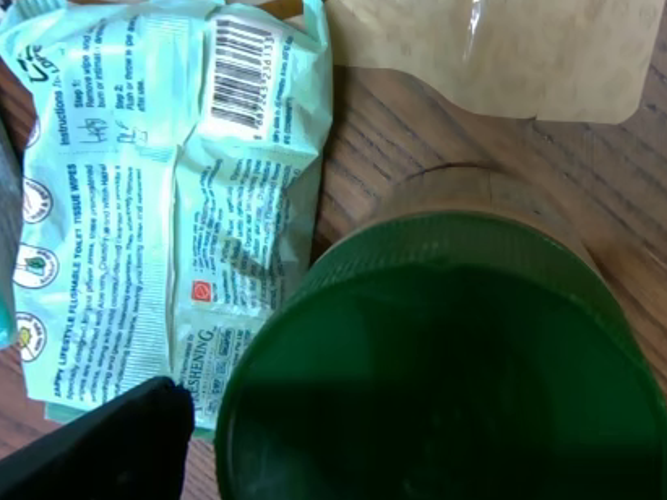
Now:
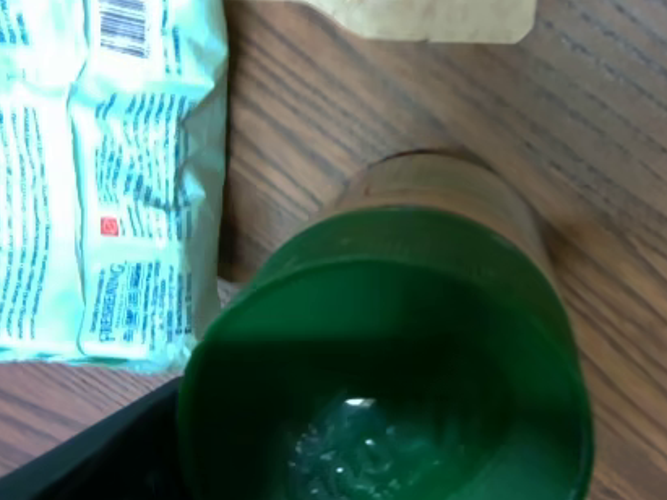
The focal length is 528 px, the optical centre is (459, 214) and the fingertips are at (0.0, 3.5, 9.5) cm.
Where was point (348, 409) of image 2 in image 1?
out of view
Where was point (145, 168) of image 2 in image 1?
[244, 234]
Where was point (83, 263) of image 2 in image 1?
[172, 328]
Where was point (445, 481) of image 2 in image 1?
out of view
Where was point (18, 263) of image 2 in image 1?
[106, 325]
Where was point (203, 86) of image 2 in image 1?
[308, 155]
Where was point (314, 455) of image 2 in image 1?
out of view
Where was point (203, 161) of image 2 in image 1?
[298, 228]
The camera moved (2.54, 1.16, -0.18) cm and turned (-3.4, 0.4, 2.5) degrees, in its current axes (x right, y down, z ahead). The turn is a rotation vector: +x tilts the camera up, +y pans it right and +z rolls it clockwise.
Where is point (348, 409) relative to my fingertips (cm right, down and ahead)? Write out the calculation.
Match in image 1: out of view, so can't triangulate
Depth ≈ 7.7 cm
Right of the camera = (x − centre x) × depth / focal length = (348 − 459) × 7.7 / 528 = -1.6 cm
Down from the camera = (y − centre y) × depth / focal length = (409 − 214) × 7.7 / 528 = 2.8 cm
From the fingertips = (right, down, depth) − fingertips = (-1.6, 2.8, 7.7) − (0.0, 3.5, 9.5) = (-1.6, -0.7, -1.8) cm
If I closed now, would that point be between the fingertips? maybe
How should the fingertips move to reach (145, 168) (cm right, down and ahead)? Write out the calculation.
Match in image 1: (244, 234)
Lens distortion: small
With the camera's turn undone = (244, 234) rotated by (3.4, -0.4, -2.5) degrees = (240, 212)
Parallax in x = 240 − 145 = 95 px
Pixels from centre = 240 − 459 = -219 px
Depth = (focal length × move right − pixels from centre × move ahead) / parallax = (528 × 2.54 − (-219) × (-0.18)) / 95 = (1341.12 − 39.42) / 95 = 1301.7 / 95 = 13.7 cm
Right of the camera = (x − centre x) × depth / focal length = (145 − 459) × 13.7 / 528 = -8.1 cm
Down from the camera = (y − centre y) × depth / focal length = (168 − 214) × 13.7 / 528 = -1.2 cm
From the fingertips = (right, down, depth) − fingertips = (-8.1, -1.2, 13.7) − (0.0, 3.5, 9.5) = (-8.1, -4.7, 4.2) cm
If I closed now, would that point be between the fingertips? no
